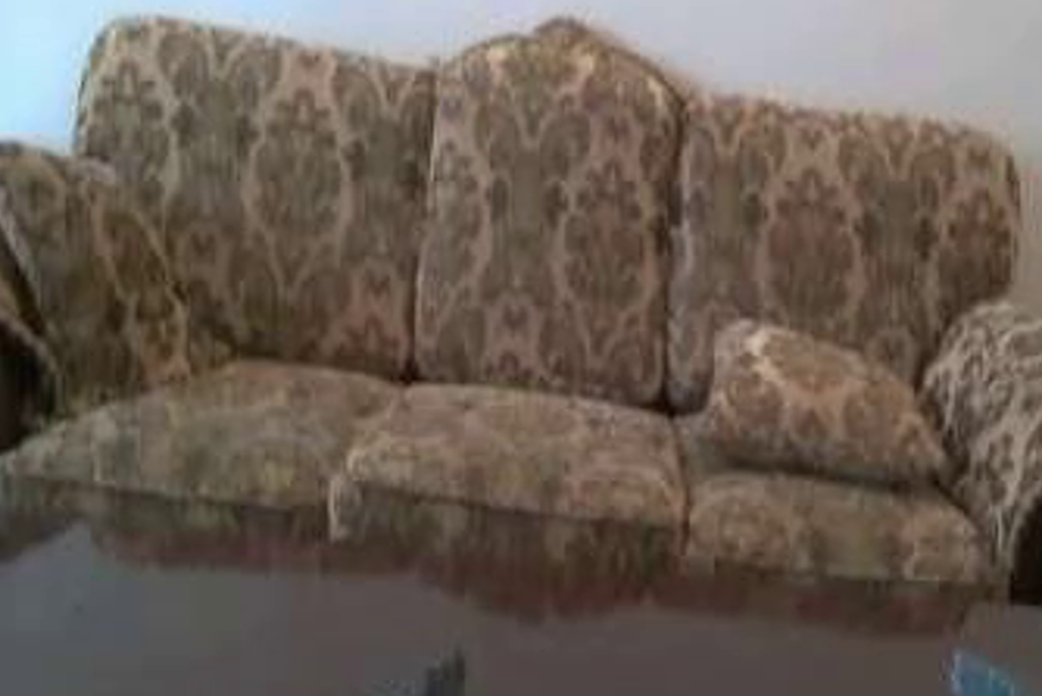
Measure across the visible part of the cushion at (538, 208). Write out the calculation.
Physical size ≈ 50.7 cm
Edges: (432, 202), (666, 217)
Apparent size = √((666 − 432)² + (217 − 202)²) = 234 px
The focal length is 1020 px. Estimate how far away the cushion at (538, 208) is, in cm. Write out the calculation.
Distance from the camera = focal length × physical size / apparent size = 1020 × 50.7 / 234 = 221.0 cm
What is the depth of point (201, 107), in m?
2.158
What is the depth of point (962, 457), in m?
1.895
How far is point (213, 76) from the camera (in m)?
2.166
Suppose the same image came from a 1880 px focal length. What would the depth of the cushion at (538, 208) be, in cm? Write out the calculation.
Distance from the camera = focal length × physical size / apparent size = 1880 × 50.7 / 234 = 407.3 cm
